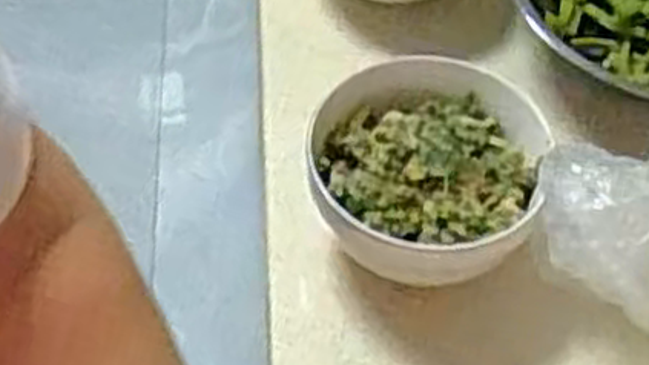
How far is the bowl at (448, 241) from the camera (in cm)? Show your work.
Edges: (308, 146), (551, 146)
True size ~ 11.3 cm
Apparent size = 551 - 308 = 243 px
Focal length ~ 1110 px
Depth = focal length * true size / apparent size = 1110 * 11.3 / 243 = 51.6 cm
